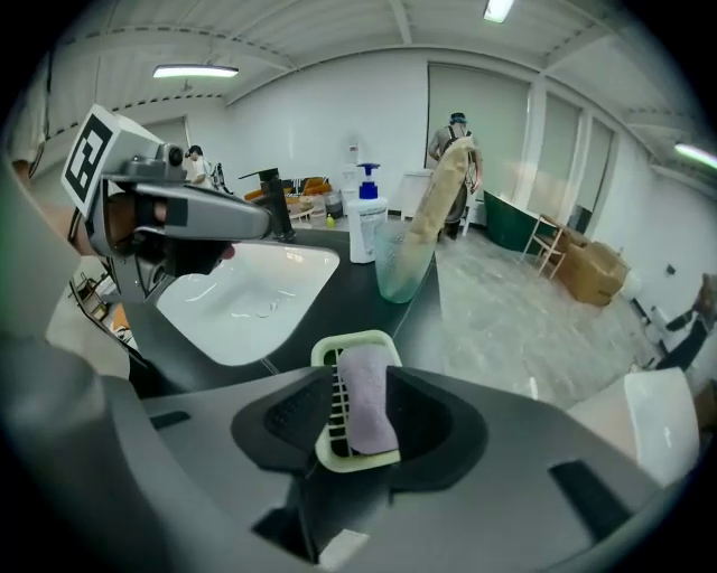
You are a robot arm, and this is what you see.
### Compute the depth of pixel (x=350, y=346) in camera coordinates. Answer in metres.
0.17

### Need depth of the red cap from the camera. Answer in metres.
Red cap not visible

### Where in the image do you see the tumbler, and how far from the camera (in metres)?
(x=400, y=269), 0.19 meters

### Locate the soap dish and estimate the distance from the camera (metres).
(x=354, y=339), 0.17 meters

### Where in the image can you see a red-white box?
Not found

